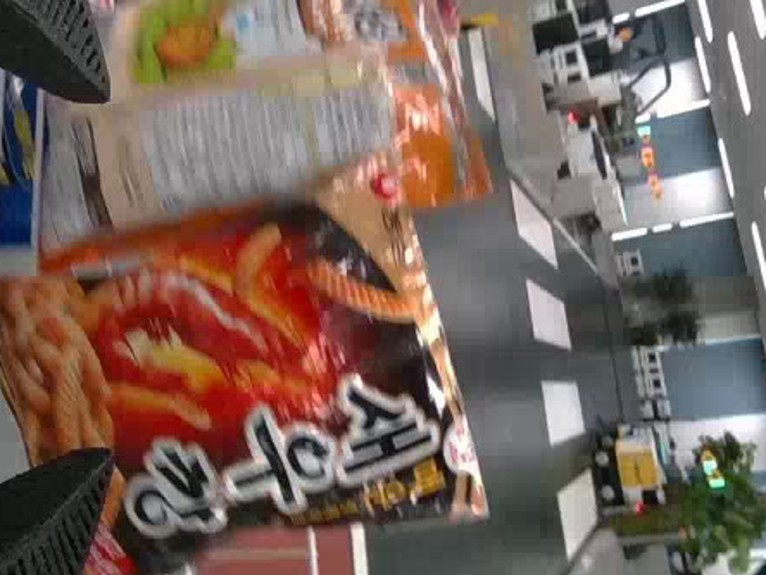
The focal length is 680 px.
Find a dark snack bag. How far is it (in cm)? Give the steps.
Pixel: (254, 353)
Edges: (29, 452), (443, 332)
Size in the image = sqrt((443 - 29)^2 + (452 - 332)^2) = 431 px
Actual size: about 18.8 cm
Distance = focal length * actual size / size in the image = 680 * 18.8 / 431 = 29.7 cm
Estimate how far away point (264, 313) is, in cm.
28.2
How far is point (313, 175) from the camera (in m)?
0.309
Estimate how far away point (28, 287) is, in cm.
30.8
